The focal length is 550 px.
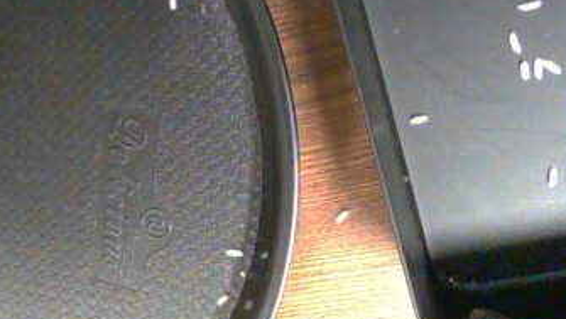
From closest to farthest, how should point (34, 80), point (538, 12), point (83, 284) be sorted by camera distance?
1. point (538, 12)
2. point (34, 80)
3. point (83, 284)

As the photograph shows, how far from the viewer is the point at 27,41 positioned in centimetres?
22.5

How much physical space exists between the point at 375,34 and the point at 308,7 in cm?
2.7

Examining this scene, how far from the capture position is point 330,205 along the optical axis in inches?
9.12

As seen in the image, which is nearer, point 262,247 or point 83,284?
point 262,247

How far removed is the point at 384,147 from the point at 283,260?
0.059 metres

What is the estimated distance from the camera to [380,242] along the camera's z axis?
0.763 feet

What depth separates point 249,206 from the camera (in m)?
0.231

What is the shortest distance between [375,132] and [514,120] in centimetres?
4.8

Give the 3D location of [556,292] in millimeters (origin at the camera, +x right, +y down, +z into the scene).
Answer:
(99, 49, 221)

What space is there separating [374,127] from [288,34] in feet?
0.159

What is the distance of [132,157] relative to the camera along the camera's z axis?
0.233 metres

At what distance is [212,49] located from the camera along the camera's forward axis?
217mm

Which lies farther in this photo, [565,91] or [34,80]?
[34,80]

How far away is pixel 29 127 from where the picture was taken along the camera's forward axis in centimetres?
23.5

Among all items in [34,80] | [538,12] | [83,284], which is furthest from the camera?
[83,284]

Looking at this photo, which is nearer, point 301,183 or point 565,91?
point 565,91

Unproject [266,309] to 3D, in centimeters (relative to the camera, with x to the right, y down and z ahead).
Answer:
(-0.8, 6.1, 22.8)

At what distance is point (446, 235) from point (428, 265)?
0.045 ft

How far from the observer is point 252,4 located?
196 mm

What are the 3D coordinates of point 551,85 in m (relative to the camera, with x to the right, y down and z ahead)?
(0.093, -0.027, 0.207)

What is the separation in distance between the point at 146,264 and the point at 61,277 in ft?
0.149

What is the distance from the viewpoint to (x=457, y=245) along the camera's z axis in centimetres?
22.6
